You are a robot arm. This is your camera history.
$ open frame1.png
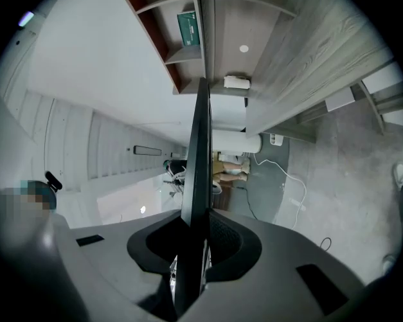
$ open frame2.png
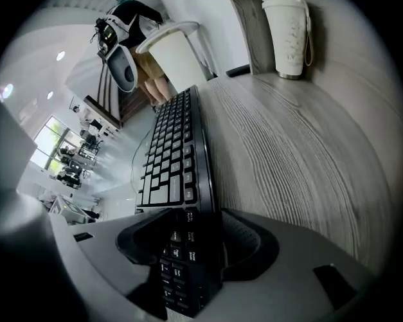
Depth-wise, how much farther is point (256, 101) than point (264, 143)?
3.4 centimeters.

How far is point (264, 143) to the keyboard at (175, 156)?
12.3 centimeters.

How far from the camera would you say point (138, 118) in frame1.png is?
123.3 centimeters.

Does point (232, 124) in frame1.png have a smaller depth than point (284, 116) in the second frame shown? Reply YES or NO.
NO.

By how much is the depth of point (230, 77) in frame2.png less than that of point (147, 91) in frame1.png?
43.4 centimeters.

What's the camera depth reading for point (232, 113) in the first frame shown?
96.2 centimeters.

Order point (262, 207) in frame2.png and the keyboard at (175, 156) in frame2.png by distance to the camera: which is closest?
Point (262, 207) in frame2.png.

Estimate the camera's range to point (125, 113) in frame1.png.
102.6 centimeters.

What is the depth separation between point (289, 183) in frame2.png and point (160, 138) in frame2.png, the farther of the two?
6.7 centimeters.

